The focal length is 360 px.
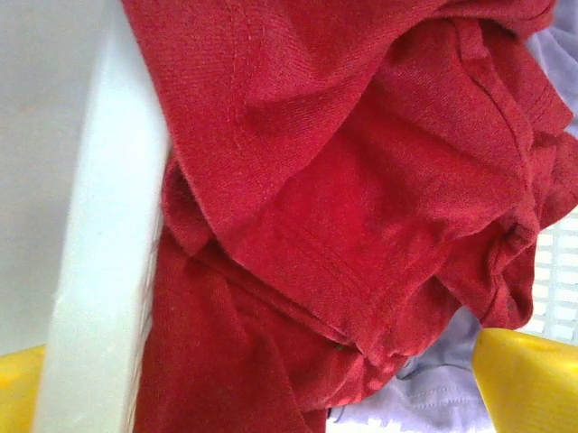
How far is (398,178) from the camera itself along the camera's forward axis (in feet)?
0.427

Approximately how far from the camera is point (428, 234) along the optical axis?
142mm

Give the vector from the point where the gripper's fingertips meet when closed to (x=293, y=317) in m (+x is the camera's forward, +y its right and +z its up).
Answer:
(0.033, 0.000, -0.001)

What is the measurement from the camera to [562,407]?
65mm

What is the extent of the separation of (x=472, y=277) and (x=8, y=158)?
20.0 cm

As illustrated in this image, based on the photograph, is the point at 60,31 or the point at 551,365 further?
the point at 60,31

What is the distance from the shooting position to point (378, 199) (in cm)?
13.4

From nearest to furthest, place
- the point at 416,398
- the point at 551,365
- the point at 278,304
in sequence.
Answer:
the point at 551,365 < the point at 278,304 < the point at 416,398

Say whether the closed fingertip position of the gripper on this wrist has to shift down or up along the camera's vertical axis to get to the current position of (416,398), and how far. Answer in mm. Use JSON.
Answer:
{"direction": "down", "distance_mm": 62}

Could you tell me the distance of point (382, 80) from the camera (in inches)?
4.90

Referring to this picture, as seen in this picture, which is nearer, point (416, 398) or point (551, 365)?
point (551, 365)

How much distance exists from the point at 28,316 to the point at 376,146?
0.493ft

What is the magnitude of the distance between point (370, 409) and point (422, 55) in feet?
0.532

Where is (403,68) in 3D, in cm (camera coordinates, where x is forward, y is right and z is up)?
(12.3, 4.0, 5.2)

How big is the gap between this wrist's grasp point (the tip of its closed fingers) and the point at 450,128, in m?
0.095

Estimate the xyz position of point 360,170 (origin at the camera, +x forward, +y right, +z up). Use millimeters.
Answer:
(132, 27, 17)

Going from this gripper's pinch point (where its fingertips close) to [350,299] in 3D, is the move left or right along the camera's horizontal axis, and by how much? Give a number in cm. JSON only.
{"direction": "right", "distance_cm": 2.2}

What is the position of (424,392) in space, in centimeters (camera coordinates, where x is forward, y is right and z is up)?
(18.7, 7.2, -9.4)

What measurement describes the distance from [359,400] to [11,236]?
0.539 ft

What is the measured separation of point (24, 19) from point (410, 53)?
0.487 feet

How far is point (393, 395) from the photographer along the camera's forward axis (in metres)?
0.183

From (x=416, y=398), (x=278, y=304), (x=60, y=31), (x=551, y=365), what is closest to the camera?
(x=551, y=365)

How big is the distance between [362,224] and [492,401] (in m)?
0.069

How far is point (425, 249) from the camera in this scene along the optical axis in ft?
0.476

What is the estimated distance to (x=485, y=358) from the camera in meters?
0.089

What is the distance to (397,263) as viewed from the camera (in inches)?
5.63

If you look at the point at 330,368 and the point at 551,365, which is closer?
the point at 551,365
